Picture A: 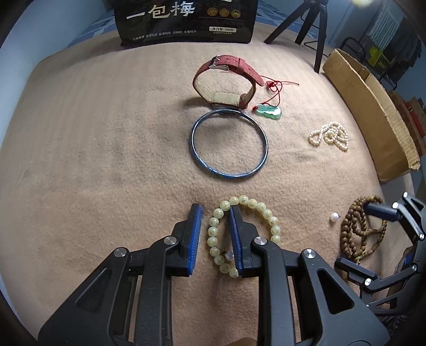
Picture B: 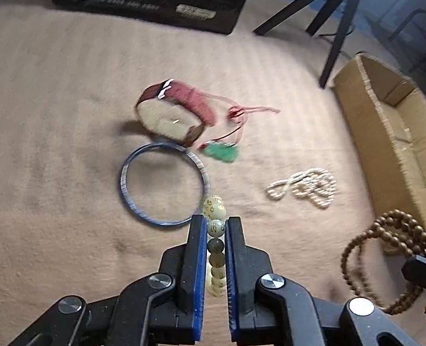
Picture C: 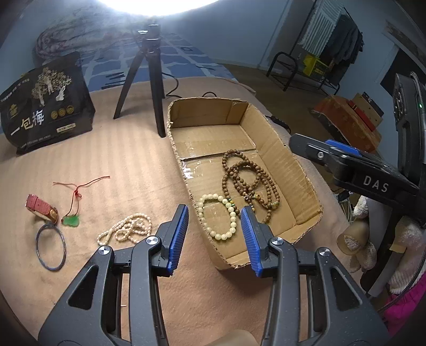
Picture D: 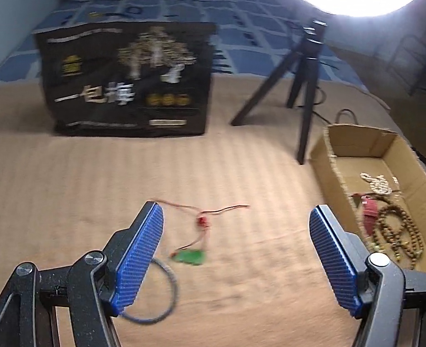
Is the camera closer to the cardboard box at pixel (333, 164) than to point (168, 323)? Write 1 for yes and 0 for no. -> 0
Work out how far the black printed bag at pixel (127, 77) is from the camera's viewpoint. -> Its depth is about 11.9 inches.
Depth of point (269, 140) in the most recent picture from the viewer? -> About 15.3 inches.
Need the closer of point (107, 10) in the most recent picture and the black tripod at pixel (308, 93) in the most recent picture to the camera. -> Pretty sure it's the black tripod at pixel (308, 93) in the most recent picture.
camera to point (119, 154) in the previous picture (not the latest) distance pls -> Maybe 9.6 inches.
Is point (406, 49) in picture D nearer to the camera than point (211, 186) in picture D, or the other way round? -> Point (211, 186) in picture D is in front.
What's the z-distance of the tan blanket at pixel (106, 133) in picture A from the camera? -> About 5.2 inches.
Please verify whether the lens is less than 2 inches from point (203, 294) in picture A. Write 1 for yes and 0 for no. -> 0
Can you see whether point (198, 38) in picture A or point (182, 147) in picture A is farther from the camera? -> Point (198, 38) in picture A is more distant.
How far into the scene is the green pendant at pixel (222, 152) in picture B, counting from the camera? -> The depth is 10.2 inches.
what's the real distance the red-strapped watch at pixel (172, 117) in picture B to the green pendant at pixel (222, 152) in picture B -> Roughly 2.1 inches.
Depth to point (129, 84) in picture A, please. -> It's about 6.3 inches away.
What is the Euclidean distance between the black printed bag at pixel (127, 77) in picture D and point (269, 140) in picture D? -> The distance is about 9.0 inches.
